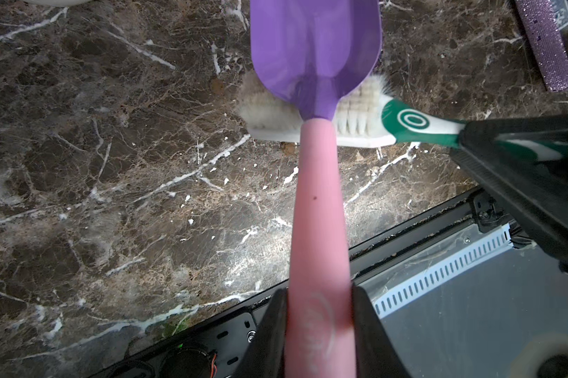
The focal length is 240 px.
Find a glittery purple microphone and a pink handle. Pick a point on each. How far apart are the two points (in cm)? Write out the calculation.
Glittery purple microphone: at (540, 29), depth ≈ 41.8 cm
Pink handle: at (319, 330), depth ≈ 7.2 cm
Offset in the image plane ≈ 48.7 cm
Depth offset = 41.8 − 7.2 = 34.6 cm
Straight-line distance = √(offset in the image plane² + depth offset²) = √(48.7² + 34.6²) = 59.7 cm
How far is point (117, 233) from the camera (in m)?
0.31
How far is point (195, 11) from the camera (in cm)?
31.8
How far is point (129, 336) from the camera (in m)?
0.31
